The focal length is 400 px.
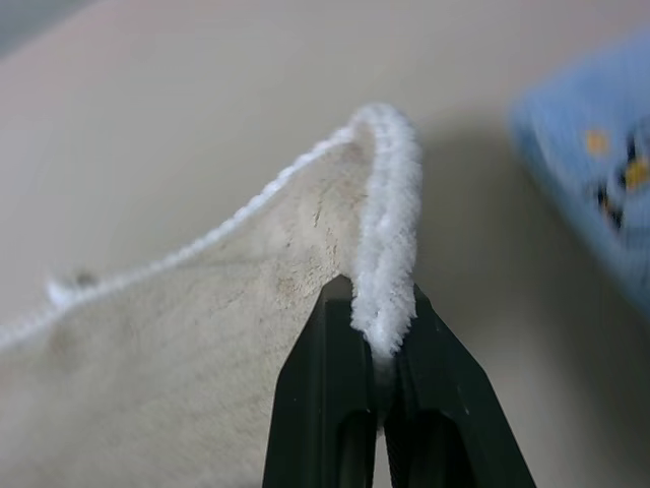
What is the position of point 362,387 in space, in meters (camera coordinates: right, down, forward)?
(0.006, 0.022, 0.060)

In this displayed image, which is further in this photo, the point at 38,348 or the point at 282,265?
the point at 38,348

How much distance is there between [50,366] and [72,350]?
0.051ft

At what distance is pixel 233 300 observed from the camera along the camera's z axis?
0.433 ft

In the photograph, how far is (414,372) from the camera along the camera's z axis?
0.206 feet

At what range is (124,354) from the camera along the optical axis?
161 millimetres

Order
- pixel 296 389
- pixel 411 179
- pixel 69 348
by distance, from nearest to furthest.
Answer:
pixel 296 389 < pixel 411 179 < pixel 69 348

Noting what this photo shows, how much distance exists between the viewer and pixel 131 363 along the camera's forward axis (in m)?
0.156

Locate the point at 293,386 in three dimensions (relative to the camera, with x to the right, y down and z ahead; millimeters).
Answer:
(-4, 22, 63)

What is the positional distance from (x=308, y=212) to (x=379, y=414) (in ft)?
0.224

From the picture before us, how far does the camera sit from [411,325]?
2.72 inches

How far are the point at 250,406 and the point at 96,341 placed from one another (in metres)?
0.098

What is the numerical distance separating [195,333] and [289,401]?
8.6 cm

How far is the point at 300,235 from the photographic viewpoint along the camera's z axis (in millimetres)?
122

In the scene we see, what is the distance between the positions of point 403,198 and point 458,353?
33 mm

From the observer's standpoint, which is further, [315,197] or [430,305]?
[315,197]

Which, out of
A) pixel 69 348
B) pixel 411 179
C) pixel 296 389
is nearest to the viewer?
pixel 296 389

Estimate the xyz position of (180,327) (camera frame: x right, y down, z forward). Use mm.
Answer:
(-50, 30, 144)

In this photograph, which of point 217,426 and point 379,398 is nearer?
point 379,398

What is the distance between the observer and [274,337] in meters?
0.118

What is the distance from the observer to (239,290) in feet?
0.433

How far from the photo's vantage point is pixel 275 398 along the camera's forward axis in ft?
0.203

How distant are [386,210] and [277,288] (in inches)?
2.08
